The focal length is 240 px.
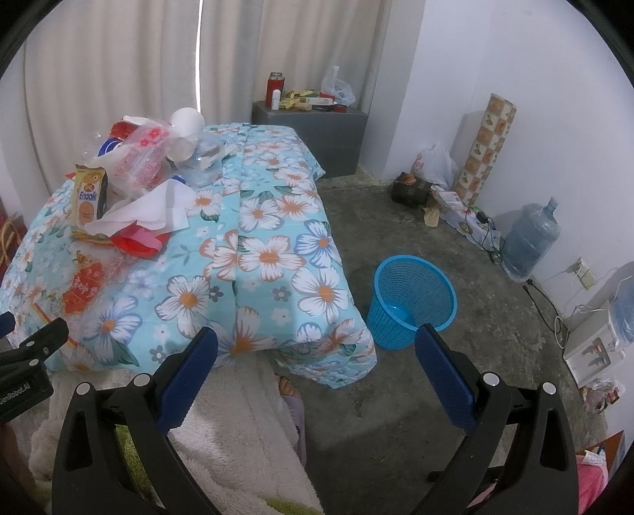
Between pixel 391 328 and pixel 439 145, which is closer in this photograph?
pixel 391 328

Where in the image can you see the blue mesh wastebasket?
[412,305]

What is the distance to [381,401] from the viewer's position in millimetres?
597

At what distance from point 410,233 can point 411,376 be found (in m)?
0.686

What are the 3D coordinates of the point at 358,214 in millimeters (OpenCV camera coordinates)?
(215, -231, 1155)

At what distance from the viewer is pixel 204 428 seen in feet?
0.577

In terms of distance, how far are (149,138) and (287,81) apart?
1.188m

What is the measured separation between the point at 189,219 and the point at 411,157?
4.616 ft

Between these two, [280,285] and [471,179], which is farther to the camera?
[471,179]

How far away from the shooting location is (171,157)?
308mm

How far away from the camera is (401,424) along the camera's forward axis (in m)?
0.552

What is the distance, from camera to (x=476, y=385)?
0.060 meters

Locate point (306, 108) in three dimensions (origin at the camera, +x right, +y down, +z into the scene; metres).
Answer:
(-0.035, -0.722, 0.985)

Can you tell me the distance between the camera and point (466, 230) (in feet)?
3.703

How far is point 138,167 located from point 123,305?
7.51 inches

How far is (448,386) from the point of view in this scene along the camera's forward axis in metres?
0.070

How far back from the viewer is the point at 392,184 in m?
1.389
